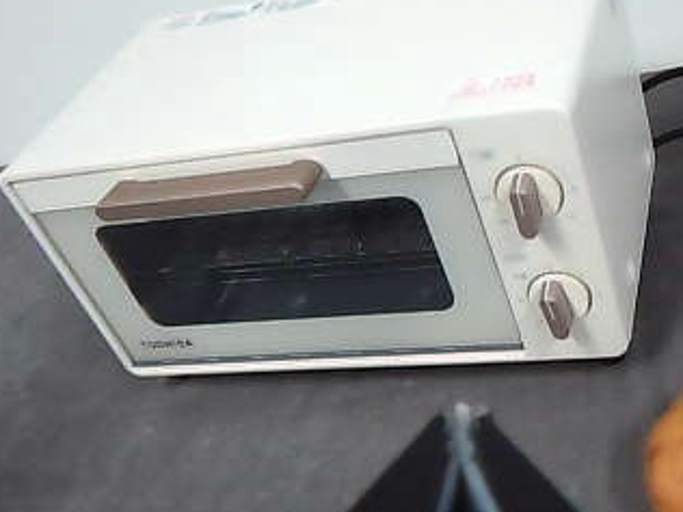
Operator: How far is the oven @ (346, 173) located from pixel (517, 124)?
Robot: ~105 millimeters
Operator: How far is pixel (148, 487) located from pixel (571, 338)?
Robot: ~296 millimeters
Operator: How far is pixel (448, 426) located from pixel (137, 329)?
Robot: ~585 millimeters
Operator: How far is pixel (240, 160) located from pixel (128, 160)?
Robot: ~71 millimeters
Operator: The oven @ (346, 173) vs pixel (148, 487): is the first one nearer the camera?
Robot: yes
